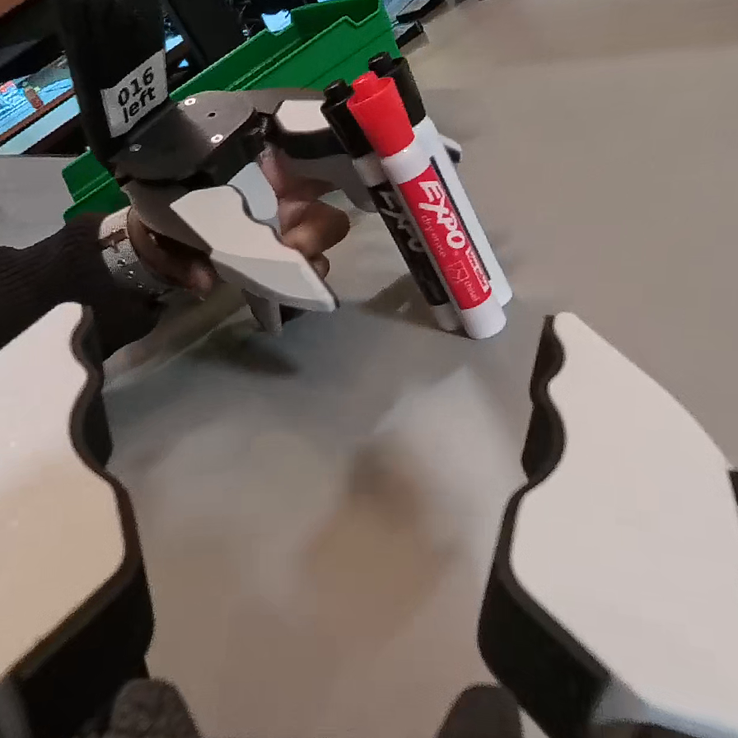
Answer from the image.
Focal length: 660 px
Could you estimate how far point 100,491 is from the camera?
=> 81 mm.
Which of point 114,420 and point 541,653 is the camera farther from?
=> Point 114,420.
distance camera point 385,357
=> 321 mm.
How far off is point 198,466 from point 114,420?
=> 112 mm.
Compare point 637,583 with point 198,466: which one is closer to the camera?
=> Point 637,583.
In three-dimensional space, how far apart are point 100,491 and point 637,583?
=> 63 mm.
